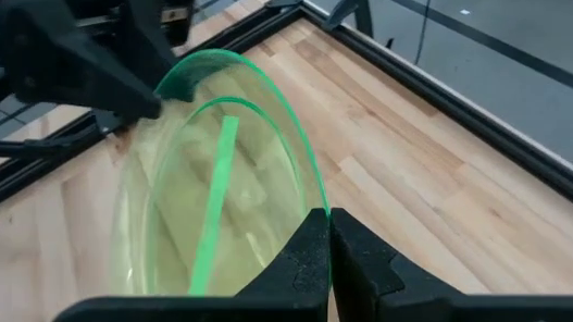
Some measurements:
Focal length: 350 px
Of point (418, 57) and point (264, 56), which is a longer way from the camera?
point (418, 57)

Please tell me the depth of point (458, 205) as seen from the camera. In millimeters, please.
387 millimeters

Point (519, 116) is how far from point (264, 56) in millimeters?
1222 millimeters

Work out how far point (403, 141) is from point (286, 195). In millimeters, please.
348 millimeters

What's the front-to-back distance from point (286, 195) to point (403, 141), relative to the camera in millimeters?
310 millimeters

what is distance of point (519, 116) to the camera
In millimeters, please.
1383 millimeters

